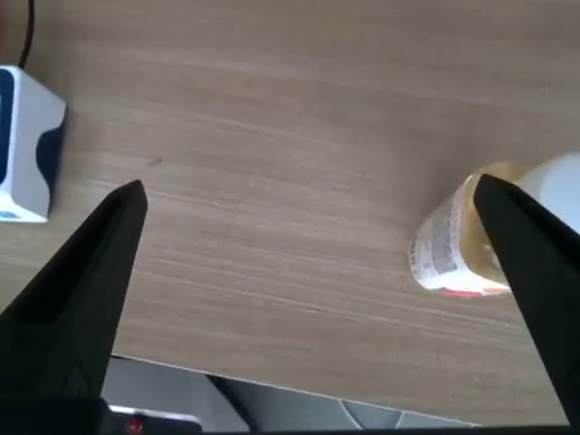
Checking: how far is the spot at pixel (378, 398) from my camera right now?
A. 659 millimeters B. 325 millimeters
B
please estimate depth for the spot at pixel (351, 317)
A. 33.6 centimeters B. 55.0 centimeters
A
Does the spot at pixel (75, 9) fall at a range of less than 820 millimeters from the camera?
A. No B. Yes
B
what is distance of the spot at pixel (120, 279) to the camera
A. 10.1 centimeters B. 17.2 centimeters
A
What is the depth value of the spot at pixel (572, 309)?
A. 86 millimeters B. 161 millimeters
A
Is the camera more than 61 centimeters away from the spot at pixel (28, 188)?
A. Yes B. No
B
